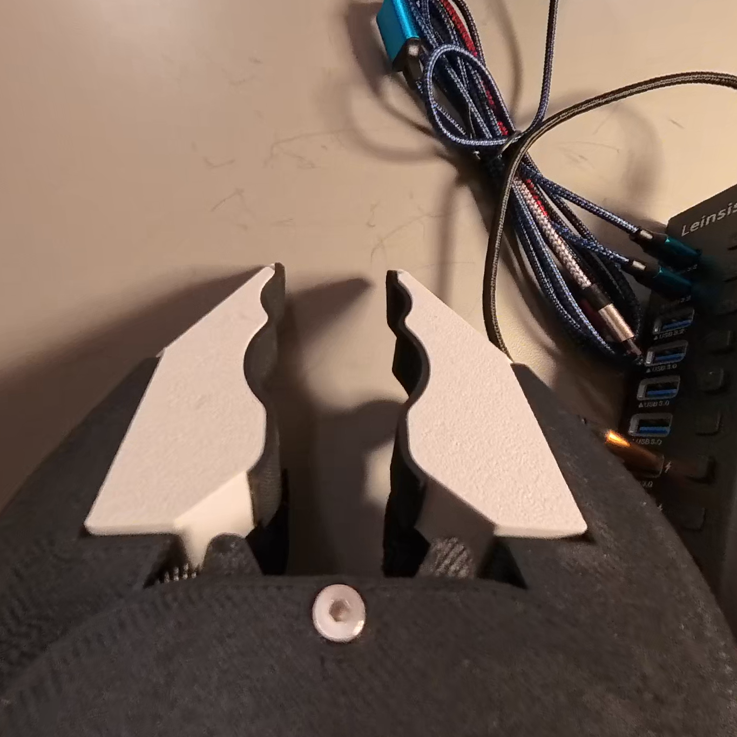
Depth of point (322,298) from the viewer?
Approximately 0.153 m.
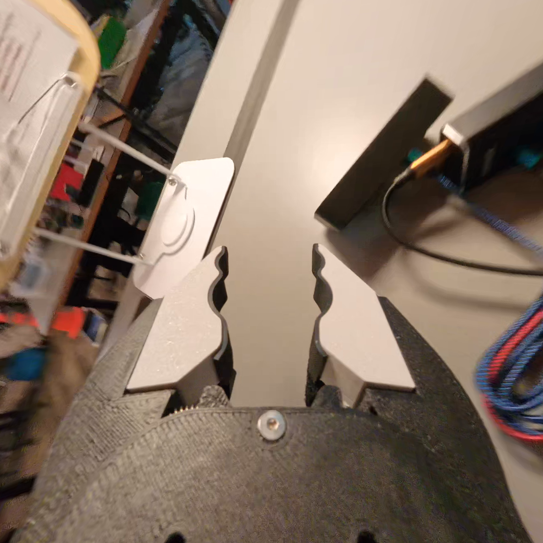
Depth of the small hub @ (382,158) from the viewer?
Approximately 0.152 m.
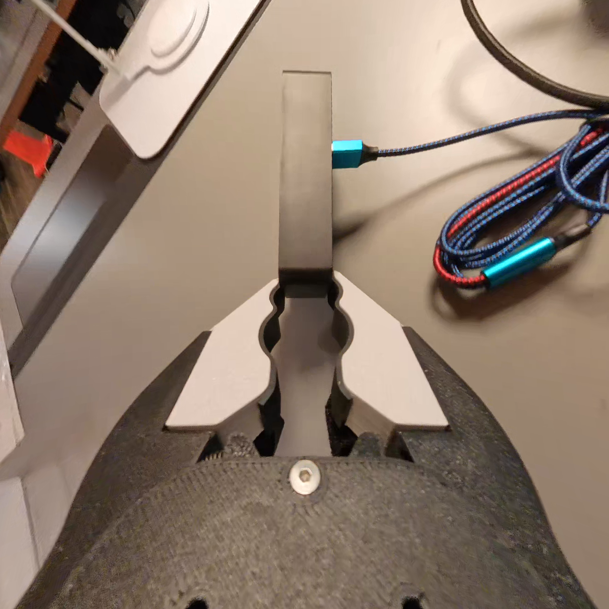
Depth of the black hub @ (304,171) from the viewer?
Approximately 0.119 m.
